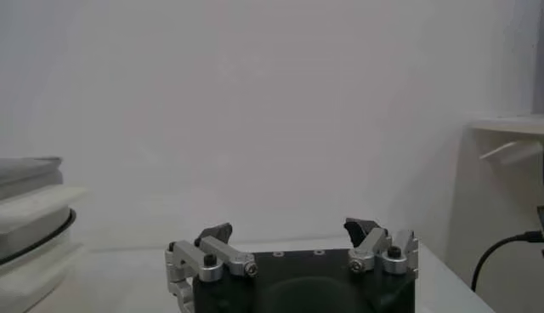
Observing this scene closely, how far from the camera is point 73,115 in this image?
1.790 feet

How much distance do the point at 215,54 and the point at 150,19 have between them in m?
0.13

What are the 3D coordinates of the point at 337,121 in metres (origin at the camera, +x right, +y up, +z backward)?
(0.125, 0.078, -0.570)

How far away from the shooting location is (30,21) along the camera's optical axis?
0.52m

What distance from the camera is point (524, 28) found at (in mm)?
552

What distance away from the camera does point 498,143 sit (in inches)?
21.11

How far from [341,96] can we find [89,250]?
61.9 centimetres

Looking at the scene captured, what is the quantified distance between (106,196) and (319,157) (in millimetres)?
446

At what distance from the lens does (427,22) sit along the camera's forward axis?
54.1 centimetres

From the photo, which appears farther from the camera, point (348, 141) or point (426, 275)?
point (348, 141)

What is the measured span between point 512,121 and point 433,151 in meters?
0.14

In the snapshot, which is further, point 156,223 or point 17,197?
point 156,223

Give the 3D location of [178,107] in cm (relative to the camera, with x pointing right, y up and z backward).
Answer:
(-18.9, 10.2, -55.1)

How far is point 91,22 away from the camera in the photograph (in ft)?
1.70

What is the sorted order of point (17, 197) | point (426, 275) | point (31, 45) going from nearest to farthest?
point (17, 197) → point (426, 275) → point (31, 45)

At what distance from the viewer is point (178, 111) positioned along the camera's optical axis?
55.2 centimetres

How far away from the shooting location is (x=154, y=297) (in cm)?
41.2

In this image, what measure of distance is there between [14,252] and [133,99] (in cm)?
34.5

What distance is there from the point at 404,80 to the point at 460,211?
12.42 inches

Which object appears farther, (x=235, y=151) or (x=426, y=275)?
(x=235, y=151)

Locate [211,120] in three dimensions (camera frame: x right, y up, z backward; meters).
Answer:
(-0.127, 0.078, -0.558)

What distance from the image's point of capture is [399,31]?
0.54 metres

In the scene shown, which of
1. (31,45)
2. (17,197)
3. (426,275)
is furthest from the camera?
(31,45)
